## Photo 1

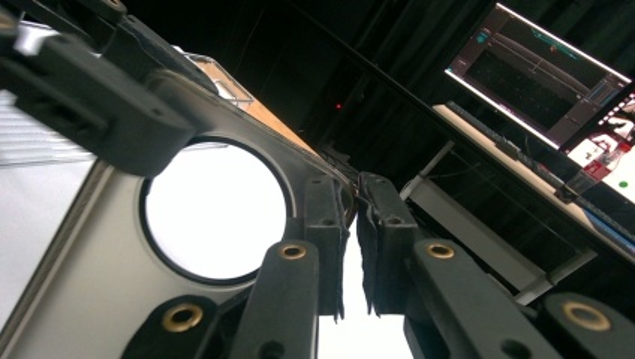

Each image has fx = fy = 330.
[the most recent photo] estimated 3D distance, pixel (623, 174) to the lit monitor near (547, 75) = 0.52 m
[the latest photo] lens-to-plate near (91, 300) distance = 0.09 m
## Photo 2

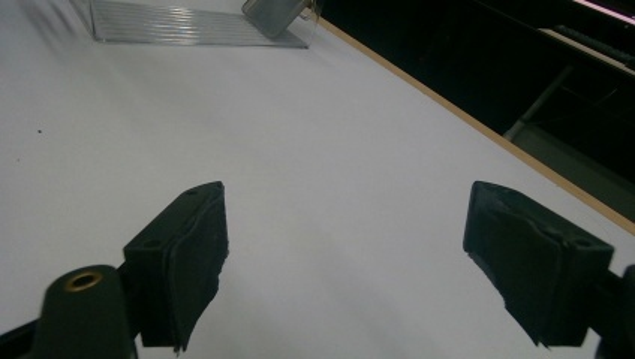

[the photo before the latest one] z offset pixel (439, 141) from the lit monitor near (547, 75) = 0.63 m
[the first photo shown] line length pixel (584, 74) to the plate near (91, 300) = 1.75 m
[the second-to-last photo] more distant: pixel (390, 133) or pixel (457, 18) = Pixel (390, 133)
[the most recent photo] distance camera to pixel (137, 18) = 0.33 m
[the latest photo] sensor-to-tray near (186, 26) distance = 0.35 m
